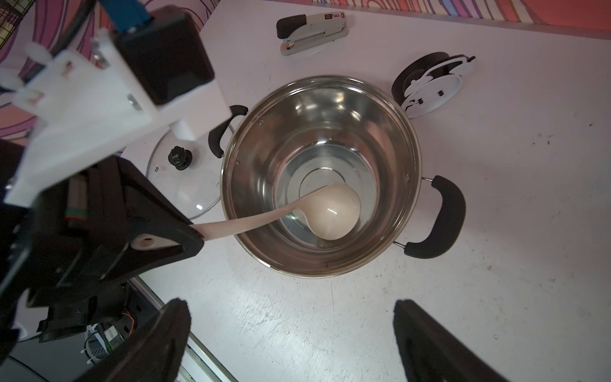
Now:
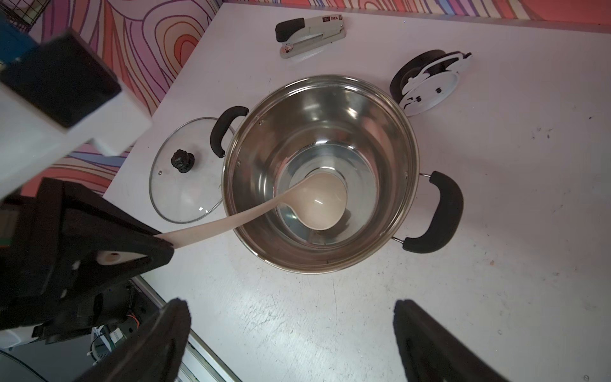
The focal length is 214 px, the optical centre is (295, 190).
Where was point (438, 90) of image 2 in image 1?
[440, 93]
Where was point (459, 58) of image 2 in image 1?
[463, 62]
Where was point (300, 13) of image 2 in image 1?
[302, 10]
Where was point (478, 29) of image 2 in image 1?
[481, 31]
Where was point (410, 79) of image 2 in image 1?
[412, 81]
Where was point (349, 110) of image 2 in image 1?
[351, 111]
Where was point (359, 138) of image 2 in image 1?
[360, 140]
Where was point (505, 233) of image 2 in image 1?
[503, 239]
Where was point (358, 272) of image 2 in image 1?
[356, 275]
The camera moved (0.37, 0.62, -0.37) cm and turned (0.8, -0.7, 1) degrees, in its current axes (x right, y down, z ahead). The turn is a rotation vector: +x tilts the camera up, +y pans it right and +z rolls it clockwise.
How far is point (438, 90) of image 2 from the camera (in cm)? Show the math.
Match in image 1: (440, 93)
Lens distortion: small
With the camera's turn undone = (440, 93) rotated by (-0.8, 0.7, -1) degrees = (441, 93)
Parallax in x = 441 - 438 = 3 px, too small to triangulate
Depth by eye ≈ 33.7 cm
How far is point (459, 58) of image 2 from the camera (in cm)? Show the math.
Match in image 1: (463, 62)
Lens distortion: small, but non-square pixels can throw off triangulation
Depth by eye ≈ 27.8 cm
